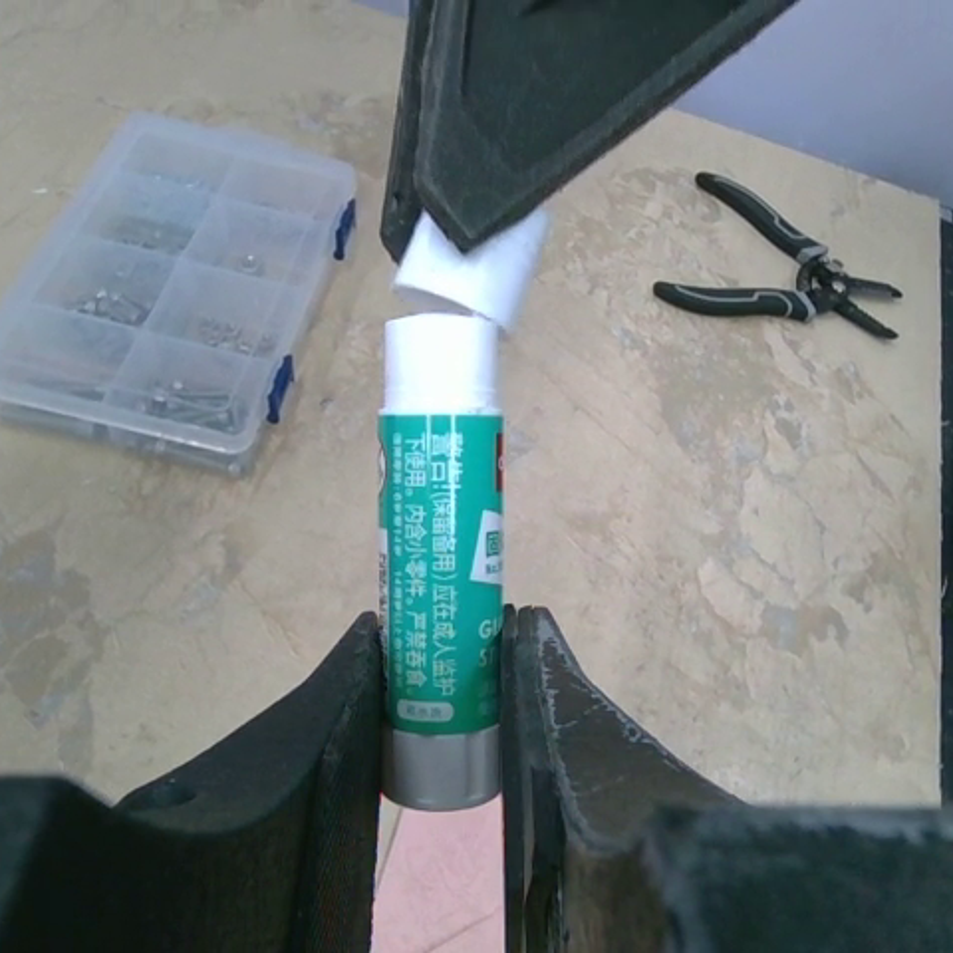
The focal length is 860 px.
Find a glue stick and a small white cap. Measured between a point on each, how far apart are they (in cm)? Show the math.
Glue stick: at (439, 421), depth ≈ 12.3 cm
Small white cap: at (461, 282), depth ≈ 12.8 cm
Offset in the image plane ≈ 2.1 cm
Depth offset = 12.8 - 12.3 = 0.5 cm
Distance = √(offset in the image plane² + depth offset²) = √(2.1² + 0.5²) = 2.2 cm
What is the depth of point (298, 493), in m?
0.424
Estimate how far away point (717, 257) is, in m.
0.573
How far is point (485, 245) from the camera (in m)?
0.128
